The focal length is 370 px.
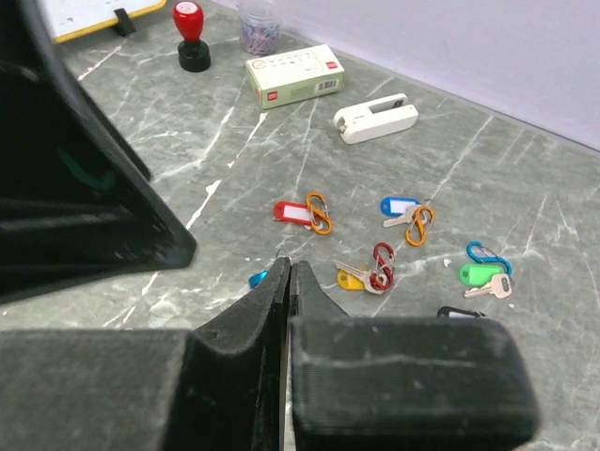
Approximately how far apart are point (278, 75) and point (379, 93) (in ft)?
0.48

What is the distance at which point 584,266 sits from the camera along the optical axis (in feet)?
1.33

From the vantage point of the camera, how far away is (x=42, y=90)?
0.09 m

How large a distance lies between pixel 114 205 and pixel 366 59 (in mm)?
527

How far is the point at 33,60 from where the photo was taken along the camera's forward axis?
0.09 meters

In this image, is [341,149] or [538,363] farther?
[341,149]

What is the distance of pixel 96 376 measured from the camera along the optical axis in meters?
0.03

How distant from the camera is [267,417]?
2.63 inches

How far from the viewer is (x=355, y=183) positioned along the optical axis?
0.43 metres

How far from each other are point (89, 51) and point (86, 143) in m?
0.48

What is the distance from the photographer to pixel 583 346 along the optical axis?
1.186 ft

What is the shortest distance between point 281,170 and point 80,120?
1.075 feet

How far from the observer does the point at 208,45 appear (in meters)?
0.51

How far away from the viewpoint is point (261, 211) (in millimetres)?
394

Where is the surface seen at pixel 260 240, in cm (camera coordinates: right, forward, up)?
(-4.0, 37.8, -1.5)

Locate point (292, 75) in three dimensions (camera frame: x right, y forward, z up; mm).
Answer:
(-9, 448, 182)

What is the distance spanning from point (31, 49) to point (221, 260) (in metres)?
0.29

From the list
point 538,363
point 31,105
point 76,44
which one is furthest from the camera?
point 76,44

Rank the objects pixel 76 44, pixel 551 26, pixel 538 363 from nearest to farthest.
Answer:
pixel 538 363, pixel 551 26, pixel 76 44

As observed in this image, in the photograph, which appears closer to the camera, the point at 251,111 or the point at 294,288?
the point at 294,288

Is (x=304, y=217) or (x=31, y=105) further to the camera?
(x=304, y=217)

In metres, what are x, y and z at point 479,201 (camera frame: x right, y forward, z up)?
(0.213, 0.434, 0.029)

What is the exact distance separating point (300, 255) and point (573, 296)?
0.30m
